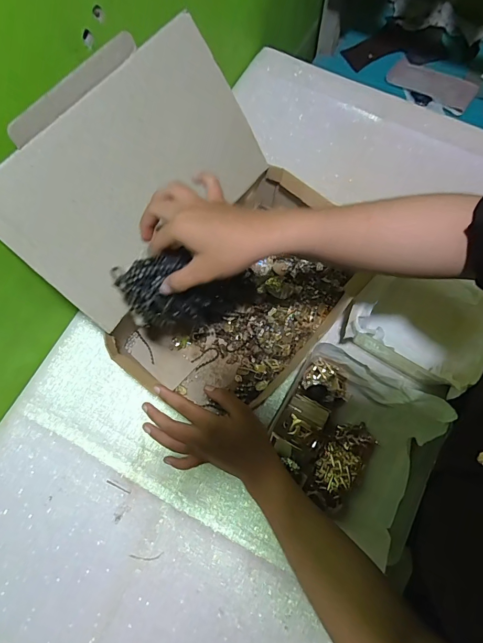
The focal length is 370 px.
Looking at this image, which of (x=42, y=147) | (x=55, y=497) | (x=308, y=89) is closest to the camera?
(x=42, y=147)

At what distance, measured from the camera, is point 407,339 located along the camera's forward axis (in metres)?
0.55

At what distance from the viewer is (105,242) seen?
1.372ft

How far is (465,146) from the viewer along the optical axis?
2.111ft

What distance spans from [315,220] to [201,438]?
24.3cm

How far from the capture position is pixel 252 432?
1.285ft

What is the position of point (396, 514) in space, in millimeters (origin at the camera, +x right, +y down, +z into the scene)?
(190, 238, 443)

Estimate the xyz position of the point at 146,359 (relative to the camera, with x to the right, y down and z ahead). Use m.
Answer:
(-0.141, 0.058, 0.534)

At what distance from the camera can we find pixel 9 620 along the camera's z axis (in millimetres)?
433

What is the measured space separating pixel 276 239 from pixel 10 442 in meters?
0.47

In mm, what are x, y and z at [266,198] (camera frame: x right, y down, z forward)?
(37, -185, 577)

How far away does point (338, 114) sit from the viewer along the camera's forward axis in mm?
674

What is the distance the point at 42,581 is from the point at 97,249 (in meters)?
0.43

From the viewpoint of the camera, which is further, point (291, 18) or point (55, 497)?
point (291, 18)

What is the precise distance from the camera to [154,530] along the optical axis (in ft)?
1.53

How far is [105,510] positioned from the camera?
476 mm

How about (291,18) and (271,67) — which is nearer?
(271,67)

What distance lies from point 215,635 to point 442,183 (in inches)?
29.94

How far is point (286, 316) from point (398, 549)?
0.32 meters

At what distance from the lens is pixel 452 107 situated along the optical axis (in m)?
0.85

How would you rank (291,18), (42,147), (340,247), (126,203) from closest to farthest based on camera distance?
(340,247) → (42,147) → (126,203) → (291,18)

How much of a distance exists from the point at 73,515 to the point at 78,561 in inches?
2.22

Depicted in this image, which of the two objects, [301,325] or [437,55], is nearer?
[301,325]
